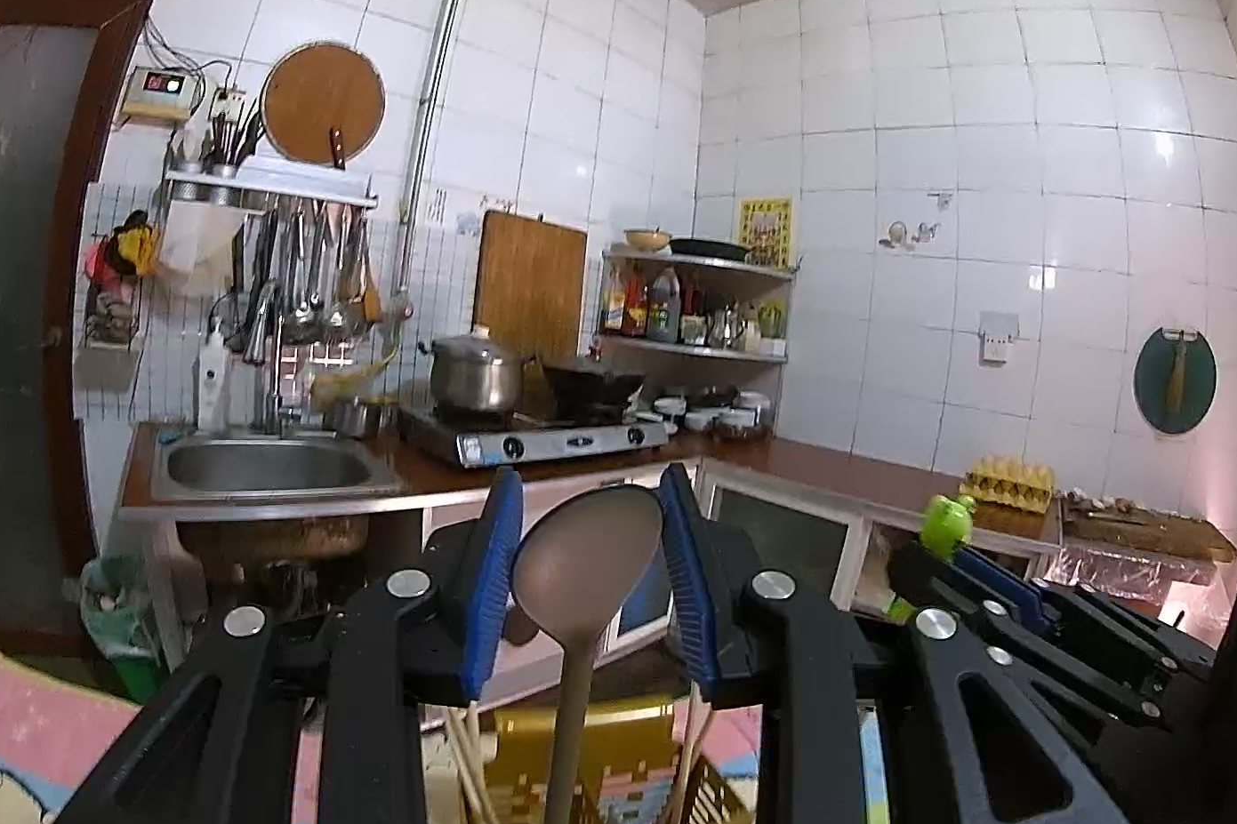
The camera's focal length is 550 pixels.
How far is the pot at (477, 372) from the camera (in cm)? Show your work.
Actual size ~ 24.4 cm
Edges: (429, 385), (523, 360)
Size in pixels = sqrt((523 - 429)**2 + (385 - 360)**2) = 97 px
Depth = focal length * actual size / size in pixels = 550 * 24.4 / 97 = 138.4 cm
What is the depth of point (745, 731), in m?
0.41
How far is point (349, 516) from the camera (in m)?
1.00
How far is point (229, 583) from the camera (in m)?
1.18
